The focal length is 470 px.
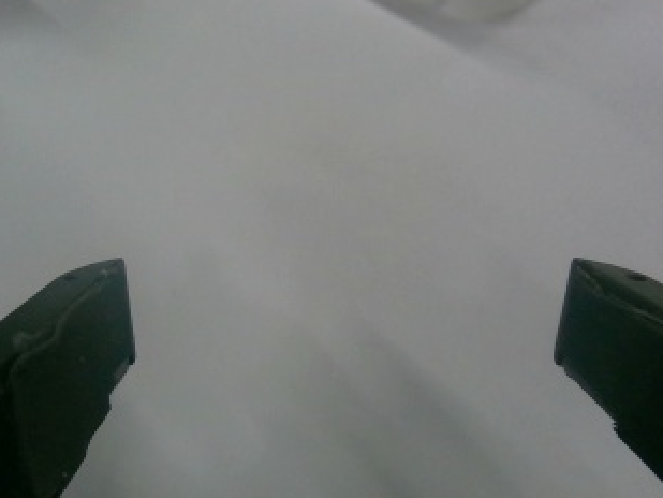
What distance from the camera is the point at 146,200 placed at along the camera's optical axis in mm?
165

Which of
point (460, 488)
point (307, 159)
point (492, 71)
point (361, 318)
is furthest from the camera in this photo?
point (492, 71)

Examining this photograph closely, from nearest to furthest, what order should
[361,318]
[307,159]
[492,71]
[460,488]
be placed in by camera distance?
1. [460,488]
2. [361,318]
3. [307,159]
4. [492,71]

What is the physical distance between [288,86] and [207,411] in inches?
5.27

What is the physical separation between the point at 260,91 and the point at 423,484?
0.513ft

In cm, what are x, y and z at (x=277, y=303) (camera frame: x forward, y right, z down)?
(14.9, -1.7, 1.8)

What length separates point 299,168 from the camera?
17.6 cm

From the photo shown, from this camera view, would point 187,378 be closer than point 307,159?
Yes

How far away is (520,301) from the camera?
6.04 inches

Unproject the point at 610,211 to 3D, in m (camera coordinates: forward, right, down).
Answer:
(0.174, 0.100, -0.014)

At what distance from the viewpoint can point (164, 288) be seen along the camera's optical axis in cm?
14.8

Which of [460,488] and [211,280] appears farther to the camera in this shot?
[211,280]

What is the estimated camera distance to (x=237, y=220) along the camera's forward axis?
0.535 feet

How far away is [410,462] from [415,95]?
0.142 m

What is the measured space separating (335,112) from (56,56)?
12.6 cm

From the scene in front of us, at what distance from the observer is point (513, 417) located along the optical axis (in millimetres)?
135

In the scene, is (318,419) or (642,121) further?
(642,121)

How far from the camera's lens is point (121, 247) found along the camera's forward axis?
155 mm

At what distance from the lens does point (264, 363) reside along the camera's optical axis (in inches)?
5.46

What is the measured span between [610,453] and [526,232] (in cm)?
7.2

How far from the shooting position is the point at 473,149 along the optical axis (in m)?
0.185

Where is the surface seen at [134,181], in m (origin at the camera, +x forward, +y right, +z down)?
(0.168, -0.073, -0.025)

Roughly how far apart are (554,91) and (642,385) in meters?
0.164
